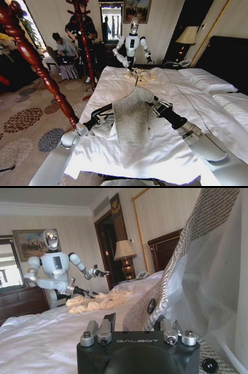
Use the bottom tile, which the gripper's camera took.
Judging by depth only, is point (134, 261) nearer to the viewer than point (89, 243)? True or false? True.
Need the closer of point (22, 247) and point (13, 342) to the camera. Point (13, 342).
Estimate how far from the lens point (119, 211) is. About 3.0 m.
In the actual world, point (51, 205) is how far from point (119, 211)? About 1.5 m.
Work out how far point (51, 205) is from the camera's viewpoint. About 3.3 m.
